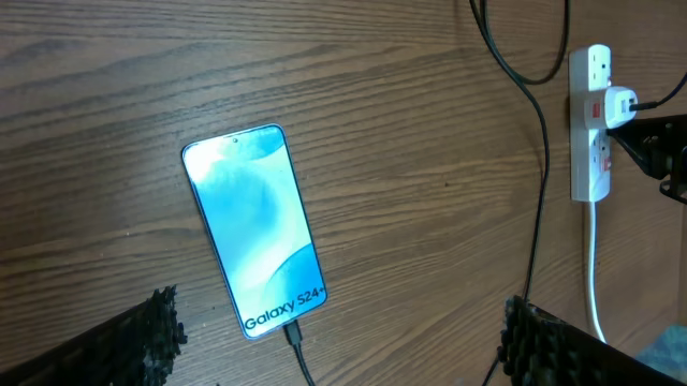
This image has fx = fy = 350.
The distance between the camera and point <315, 87> comes out to 28.8cm.
Point <451, 42> sits 35.6cm from the camera.
Relative to the camera, point <502, 172> sits at a depth of 41.5cm.
The photo places point <164, 216> at a depth of 24.2cm.
